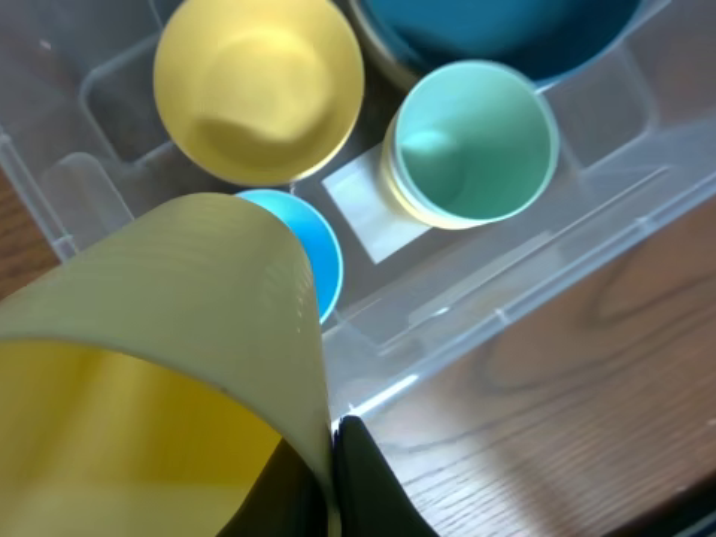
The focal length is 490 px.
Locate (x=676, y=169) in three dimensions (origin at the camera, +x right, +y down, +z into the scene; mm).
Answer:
(168, -53, 270)

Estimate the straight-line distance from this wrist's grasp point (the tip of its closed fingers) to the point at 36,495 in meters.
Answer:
0.070

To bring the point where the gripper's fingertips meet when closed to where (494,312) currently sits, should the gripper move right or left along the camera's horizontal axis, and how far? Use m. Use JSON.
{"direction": "right", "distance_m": 0.070}

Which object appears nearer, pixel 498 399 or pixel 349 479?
pixel 349 479

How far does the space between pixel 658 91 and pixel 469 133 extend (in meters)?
0.185

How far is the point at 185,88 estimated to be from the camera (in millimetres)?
282

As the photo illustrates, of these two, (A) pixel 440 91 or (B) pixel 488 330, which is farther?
(A) pixel 440 91

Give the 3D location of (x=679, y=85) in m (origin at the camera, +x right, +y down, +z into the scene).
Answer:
(0.240, -0.137, 0.383)

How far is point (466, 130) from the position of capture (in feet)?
0.982

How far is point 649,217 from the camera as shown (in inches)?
9.21

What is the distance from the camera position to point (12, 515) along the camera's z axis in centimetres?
10.0

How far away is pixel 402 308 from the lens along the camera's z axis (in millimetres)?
358

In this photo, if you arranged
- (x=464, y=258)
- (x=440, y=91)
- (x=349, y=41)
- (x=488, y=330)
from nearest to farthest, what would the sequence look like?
(x=488, y=330) < (x=440, y=91) < (x=349, y=41) < (x=464, y=258)

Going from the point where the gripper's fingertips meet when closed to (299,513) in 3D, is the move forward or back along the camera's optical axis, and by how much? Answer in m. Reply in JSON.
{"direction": "back", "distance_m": 0.035}

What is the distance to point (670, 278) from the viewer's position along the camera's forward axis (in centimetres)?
38.5

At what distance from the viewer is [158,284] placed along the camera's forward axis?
8.2 cm

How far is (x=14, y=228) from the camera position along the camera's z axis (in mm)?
319

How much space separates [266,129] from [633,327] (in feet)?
1.010

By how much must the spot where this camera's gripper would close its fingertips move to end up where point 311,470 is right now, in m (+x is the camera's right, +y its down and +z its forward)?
(0.002, -0.004, -0.023)

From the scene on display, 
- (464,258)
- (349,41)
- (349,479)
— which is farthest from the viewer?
(464,258)

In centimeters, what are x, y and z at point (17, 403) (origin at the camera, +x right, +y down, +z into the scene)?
(-8.1, 3.2, 10.8)

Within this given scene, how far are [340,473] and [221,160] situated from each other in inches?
9.91

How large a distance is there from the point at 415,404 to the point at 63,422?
275 millimetres

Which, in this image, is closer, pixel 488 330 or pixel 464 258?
pixel 488 330

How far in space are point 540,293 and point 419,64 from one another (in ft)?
0.438

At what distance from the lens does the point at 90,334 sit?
64mm

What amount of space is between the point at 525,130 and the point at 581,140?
0.477 ft
